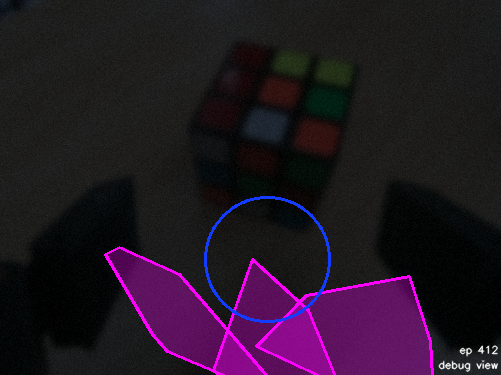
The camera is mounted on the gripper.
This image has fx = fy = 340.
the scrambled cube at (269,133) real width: 0.055 m
